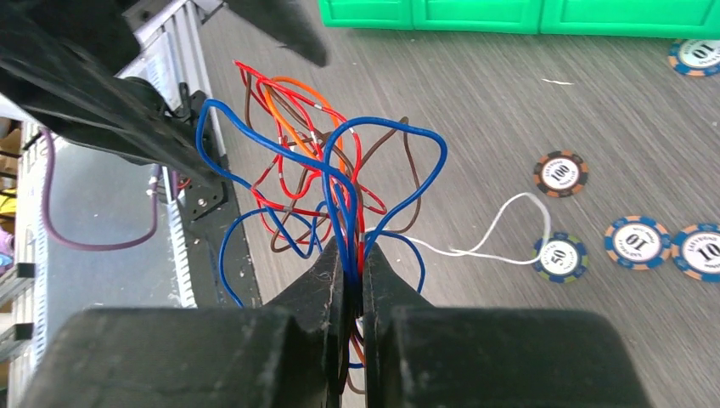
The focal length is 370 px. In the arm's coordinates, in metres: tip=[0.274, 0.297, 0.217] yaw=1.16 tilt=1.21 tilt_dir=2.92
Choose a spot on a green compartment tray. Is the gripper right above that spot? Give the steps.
Green compartment tray: pixel (666, 19)
Spot straight below the gripper: (462, 283)
Gap right in the image ≈ 0.167 m
Gap up in the image ≈ 0.177 m
Image right, in the arm's axes = (cos(yaw), sin(yaw)) = (cos(1.16), sin(1.16)) = (0.399, 0.917)
Image up, in the arm's axes = (-sin(yaw), cos(yaw)) = (-0.917, 0.399)
Move = gap right × image right + gap up × image up = 0.167 × (0.399, 0.917) + 0.177 × (-0.917, 0.399) = (-0.096, 0.224) m
Goal = tip + move = (0.274, 0.297) + (-0.096, 0.224) = (0.178, 0.521) m
Distance to move = √((-0.096)² + 0.224²) = 0.244 m
Lined up (within 0.02 m)? 0.244 ≥ 0.02, so no
